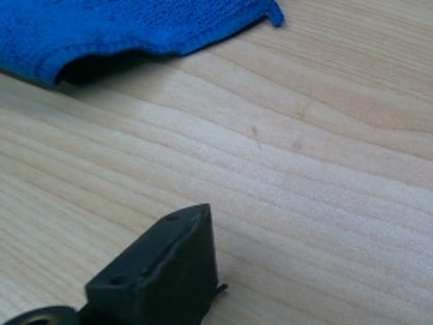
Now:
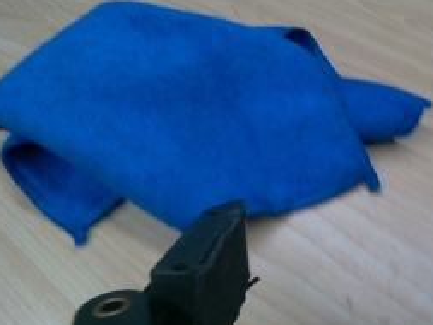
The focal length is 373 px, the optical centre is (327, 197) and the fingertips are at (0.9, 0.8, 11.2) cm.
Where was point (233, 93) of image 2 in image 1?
out of view
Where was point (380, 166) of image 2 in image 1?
[284, 2]
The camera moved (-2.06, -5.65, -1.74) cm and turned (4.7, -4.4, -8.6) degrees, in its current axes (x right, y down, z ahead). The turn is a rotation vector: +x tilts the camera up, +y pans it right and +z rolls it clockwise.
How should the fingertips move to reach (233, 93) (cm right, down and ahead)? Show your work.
In image 1: out of view, so can't triangulate
Depth ≈ 17.5 cm
Right of the camera = (x - centre x) * depth / focal length = (233 - 327) * 17.5 / 373 = -4.4 cm
Down from the camera = (y - centre y) * depth / focal length = (93 - 197) * 17.5 / 373 = -4.9 cm
Offset = (right, down, depth) - fingertips = (-4.4, -4.9, 17.5) - (0.9, 0.8, 11.2) = (-5.3, -5.7, 6.3) cm
Between the fingers? no
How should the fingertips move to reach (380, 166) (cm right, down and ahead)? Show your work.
In image 1: (284, 2)
Lens distortion: small
Corrected for the turn = (284, 2) rotated by (-4.7, 4.4, 8.6) degrees = (340, 38)
Disparity in y = 38 - 166 = -128 px
Pixels from centre = 38 - 197 = -159 px
Depth = (focal length * move down - pixels from centre * move ahead) / disparity = (373 * (-5.65) - (-159) * (-1.74)) / (-128) = (-2107.45 - 276.66) / (-128) = -2384.11 / (-128) = 18.6 cm
Right of the camera = (x - centre x) * depth / focal length = (380 - 327) * 18.6 / 373 = 2.6 cm
Down from the camera = (y - centre y) * depth / focal length = (166 - 197) * 18.6 / 373 = -1.5 cm
Offset = (right, down, depth) - fingertips = (2.6, -1.5, 18.6) - (0.9, 0.8, 11.2) = (1.7, -2.3, 7.4) cm
Between the fingers? no
